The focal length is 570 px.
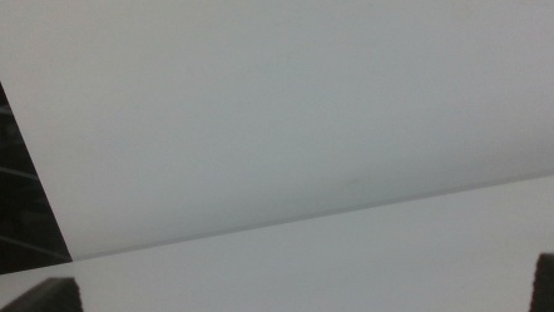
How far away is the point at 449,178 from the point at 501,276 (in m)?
0.20

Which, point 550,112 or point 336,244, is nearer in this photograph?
point 336,244

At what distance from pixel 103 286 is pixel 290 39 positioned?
0.30 metres

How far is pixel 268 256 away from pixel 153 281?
0.11 meters

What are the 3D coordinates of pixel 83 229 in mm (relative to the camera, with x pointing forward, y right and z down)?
(635, -215, 82)

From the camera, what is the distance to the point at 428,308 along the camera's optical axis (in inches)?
16.49

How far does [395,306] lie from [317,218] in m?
0.17

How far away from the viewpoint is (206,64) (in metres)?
0.57

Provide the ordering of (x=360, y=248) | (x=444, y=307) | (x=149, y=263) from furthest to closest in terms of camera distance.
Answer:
(x=149, y=263), (x=360, y=248), (x=444, y=307)

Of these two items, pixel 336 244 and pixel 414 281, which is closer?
pixel 414 281

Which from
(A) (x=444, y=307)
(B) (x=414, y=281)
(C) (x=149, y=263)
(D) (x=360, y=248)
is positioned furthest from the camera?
(C) (x=149, y=263)

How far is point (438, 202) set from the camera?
570 millimetres

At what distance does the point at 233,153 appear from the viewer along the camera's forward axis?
60.4 centimetres

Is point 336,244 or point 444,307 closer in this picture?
point 444,307

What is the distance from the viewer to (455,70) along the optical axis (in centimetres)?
57.8

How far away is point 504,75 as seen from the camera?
0.58m

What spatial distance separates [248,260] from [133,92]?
20.5 cm

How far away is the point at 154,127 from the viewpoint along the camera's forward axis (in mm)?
592

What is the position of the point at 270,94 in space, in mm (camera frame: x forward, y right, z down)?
(581, -7, -63)

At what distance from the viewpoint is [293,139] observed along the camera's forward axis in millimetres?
601

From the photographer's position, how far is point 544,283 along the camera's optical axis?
0.362ft

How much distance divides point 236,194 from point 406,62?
0.23m

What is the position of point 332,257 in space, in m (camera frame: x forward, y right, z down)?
(0.511, 0.051, 0.092)
